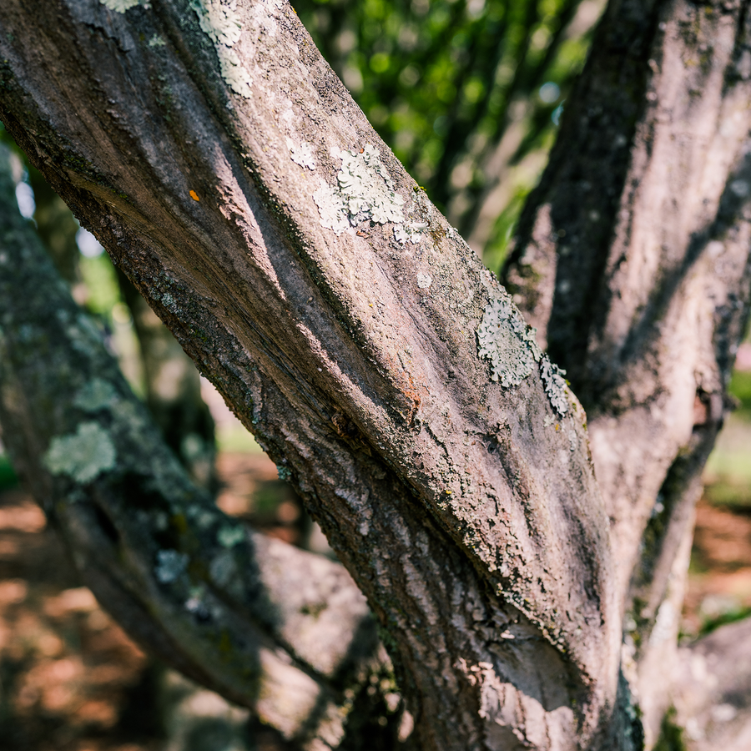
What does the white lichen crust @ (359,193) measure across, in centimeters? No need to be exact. 4 centimeters.
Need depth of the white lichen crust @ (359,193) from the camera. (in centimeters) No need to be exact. 32 centimeters.
